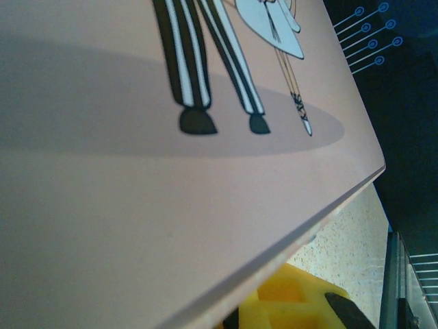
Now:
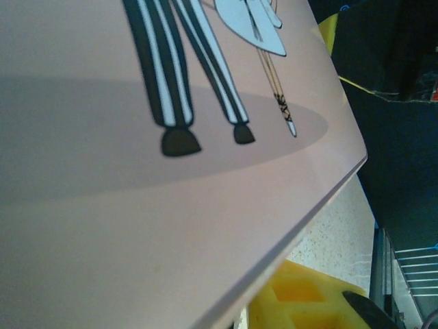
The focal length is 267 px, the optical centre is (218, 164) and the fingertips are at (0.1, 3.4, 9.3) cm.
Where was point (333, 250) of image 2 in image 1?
[345, 249]
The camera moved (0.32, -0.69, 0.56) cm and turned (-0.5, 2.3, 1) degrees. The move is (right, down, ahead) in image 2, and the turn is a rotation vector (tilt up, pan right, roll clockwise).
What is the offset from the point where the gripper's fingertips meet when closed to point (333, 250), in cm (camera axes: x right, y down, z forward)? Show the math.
Match in image 1: (345, 249)
Lens distortion: small
With the camera's turn undone = (345, 249) rotated by (0.5, -2.3, -1) degrees = (333, 243)
Shift in y = 243 - 250 = -7 px, too small to triangulate
Depth ~ 30.7 cm
Right of the camera = (x - centre x) * depth / focal length = (333 - 218) * 30.7 / 267 = 13.2 cm
Down from the camera = (y - centre y) * depth / focal length = (250 - 164) * 30.7 / 267 = 9.9 cm
Offset = (right, down, depth) - fingertips = (13.2, 9.9, 30.7) - (0.1, 3.4, 9.3) = (13.1, 6.5, 21.4) cm
Is that point where the fingertips would close? no
